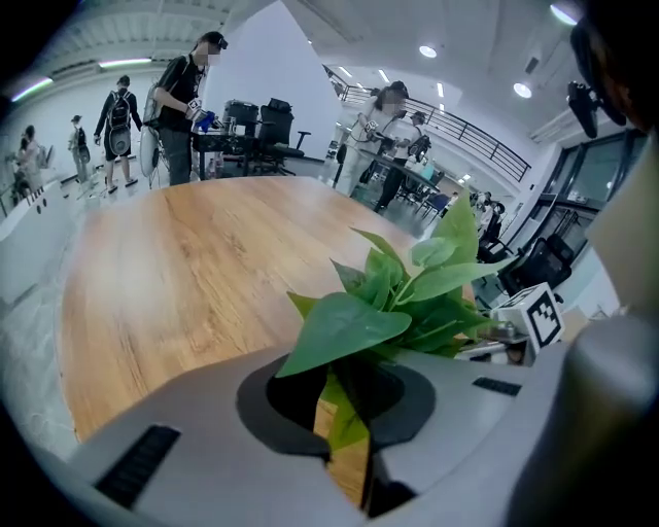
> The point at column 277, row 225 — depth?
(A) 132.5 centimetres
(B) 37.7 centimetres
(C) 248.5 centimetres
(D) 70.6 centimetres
B
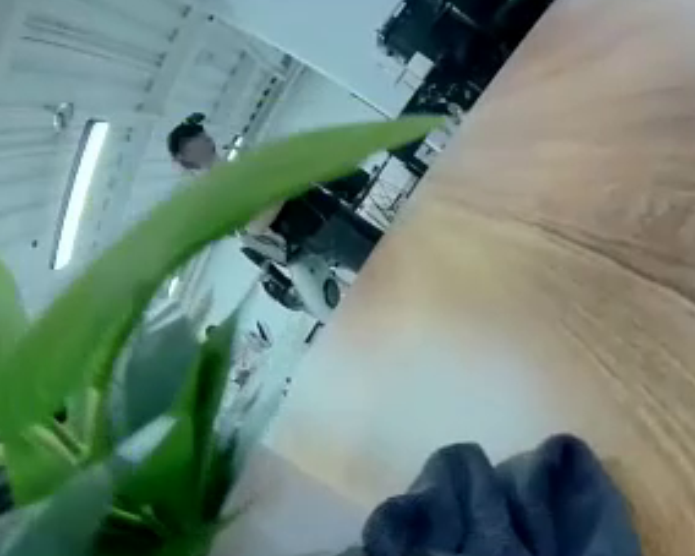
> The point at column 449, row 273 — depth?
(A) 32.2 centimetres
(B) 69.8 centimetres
A
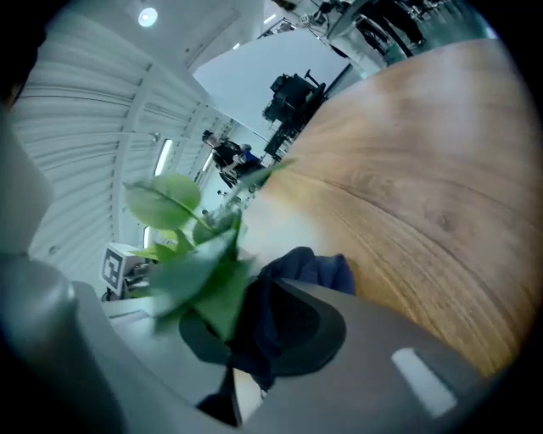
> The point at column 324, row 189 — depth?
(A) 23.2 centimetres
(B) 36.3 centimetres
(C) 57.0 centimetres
A
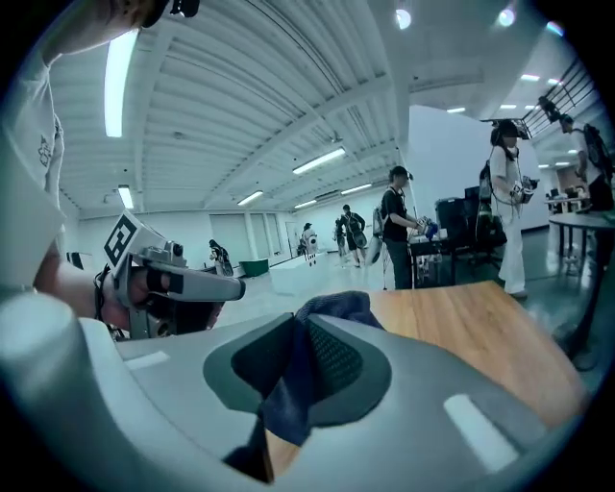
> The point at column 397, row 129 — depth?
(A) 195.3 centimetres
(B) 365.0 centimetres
A
